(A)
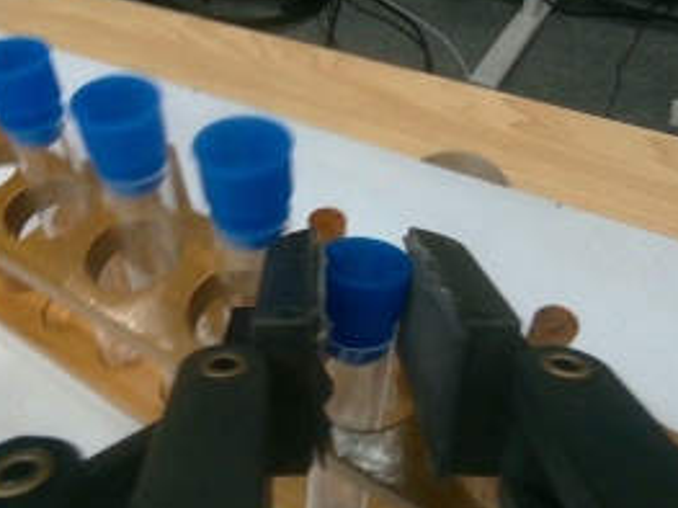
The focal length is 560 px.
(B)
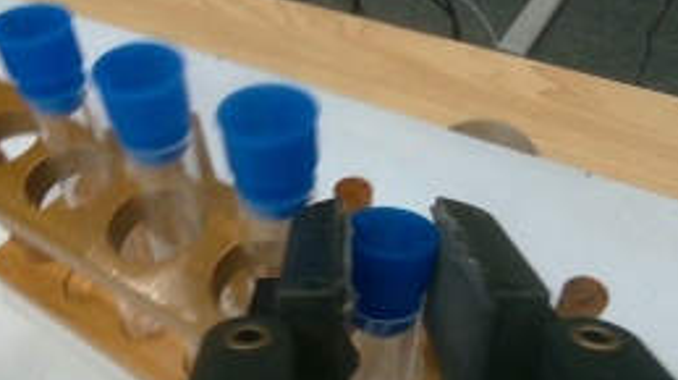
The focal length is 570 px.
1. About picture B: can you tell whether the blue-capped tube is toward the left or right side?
left
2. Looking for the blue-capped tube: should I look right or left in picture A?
left
